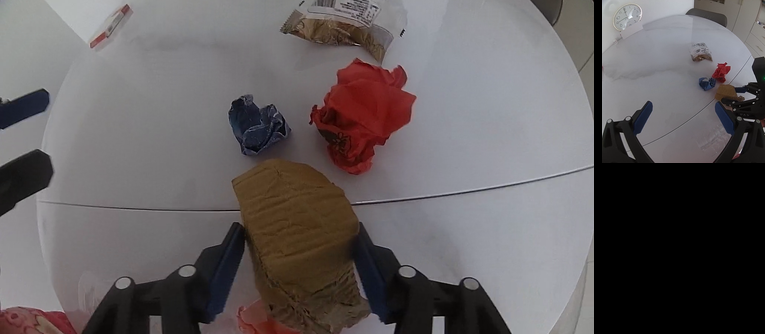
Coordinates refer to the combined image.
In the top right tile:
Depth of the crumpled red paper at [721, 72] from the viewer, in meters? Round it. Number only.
0.22
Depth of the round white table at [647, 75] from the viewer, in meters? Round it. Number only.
0.26
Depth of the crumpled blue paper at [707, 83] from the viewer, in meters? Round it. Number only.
0.22
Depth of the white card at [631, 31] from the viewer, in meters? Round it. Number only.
0.41
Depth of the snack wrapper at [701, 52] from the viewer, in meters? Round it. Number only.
0.27
